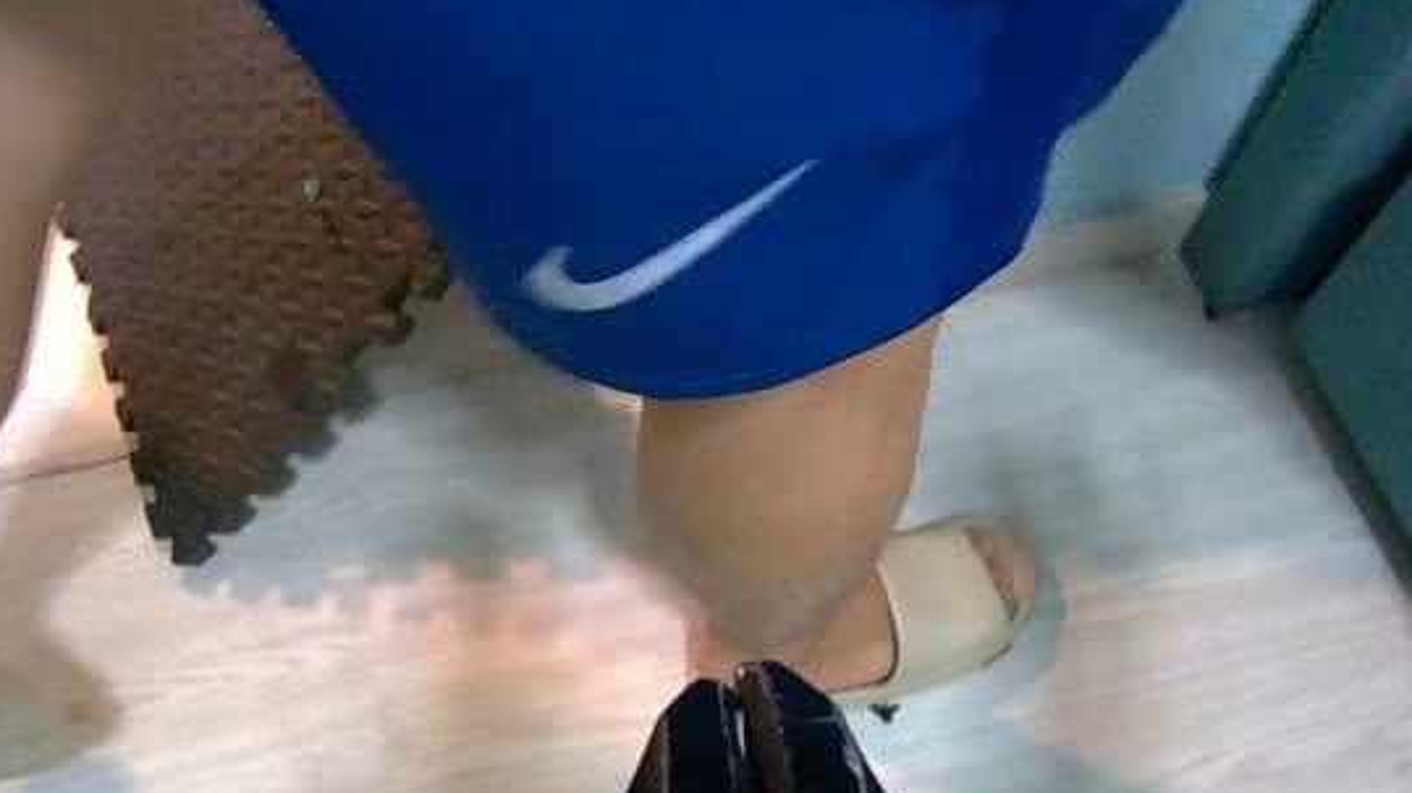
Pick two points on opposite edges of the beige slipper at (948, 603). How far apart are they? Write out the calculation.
Actual size ≈ 12.2 cm
Endpoints: (920, 689), (976, 521)
Size in the image = √((976 - 920)² + (689 - 521)²) = 177 px
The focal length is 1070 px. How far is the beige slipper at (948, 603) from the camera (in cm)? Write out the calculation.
Distance from the camera = focal length · actual size / size in the image = 1070 · 12.2 / 177 = 73.8 cm
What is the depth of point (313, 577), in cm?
76.6
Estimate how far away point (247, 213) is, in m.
0.78
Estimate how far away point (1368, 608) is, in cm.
74.5
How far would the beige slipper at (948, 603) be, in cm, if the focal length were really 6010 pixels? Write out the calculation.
Distance from the camera = focal length · actual size / size in the image = 6010 · 12.2 / 177 = 414.2 cm
